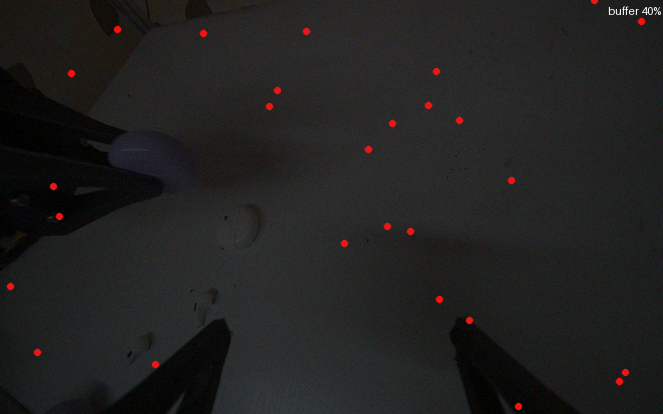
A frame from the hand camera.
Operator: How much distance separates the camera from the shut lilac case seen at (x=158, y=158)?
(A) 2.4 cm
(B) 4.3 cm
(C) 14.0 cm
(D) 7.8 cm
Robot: C
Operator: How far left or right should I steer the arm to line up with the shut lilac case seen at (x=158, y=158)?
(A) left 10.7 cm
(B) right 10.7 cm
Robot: A
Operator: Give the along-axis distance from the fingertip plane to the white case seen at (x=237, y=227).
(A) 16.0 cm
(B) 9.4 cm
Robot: A
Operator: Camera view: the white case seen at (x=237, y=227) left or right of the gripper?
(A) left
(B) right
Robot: A
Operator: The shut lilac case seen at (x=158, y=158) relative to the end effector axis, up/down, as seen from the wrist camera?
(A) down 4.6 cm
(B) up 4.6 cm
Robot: B
